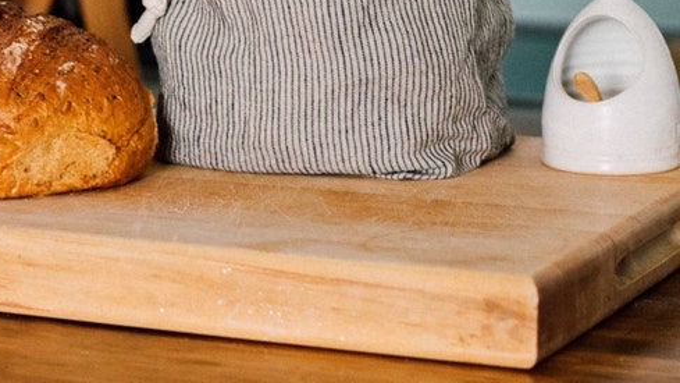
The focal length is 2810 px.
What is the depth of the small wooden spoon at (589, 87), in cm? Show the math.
Opposite edges: (577, 72), (595, 102)
True span across the view: about 2.4 cm
Span in pixels = sqrt((595 - 577)^2 + (102 - 72)^2) = 35 px
Depth = focal length * true span / span in pixels = 2810 * 2.4 / 35 = 192.7 cm
